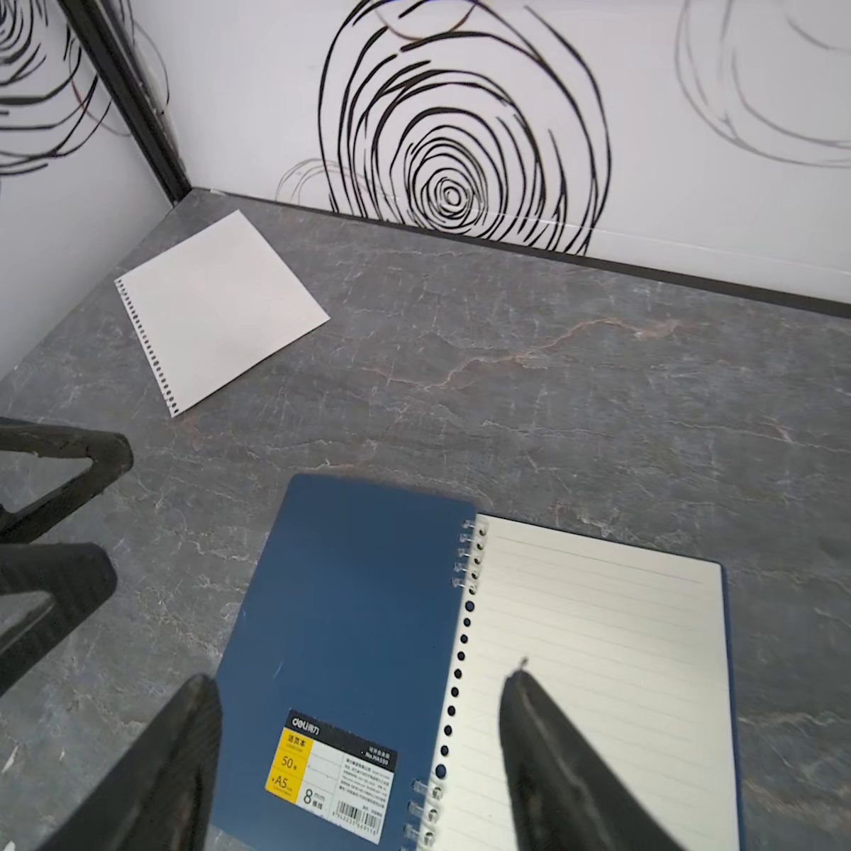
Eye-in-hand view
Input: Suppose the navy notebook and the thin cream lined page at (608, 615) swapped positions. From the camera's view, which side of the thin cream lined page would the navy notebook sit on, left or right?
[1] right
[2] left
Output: [1]
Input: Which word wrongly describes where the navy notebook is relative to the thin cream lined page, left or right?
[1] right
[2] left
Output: [1]
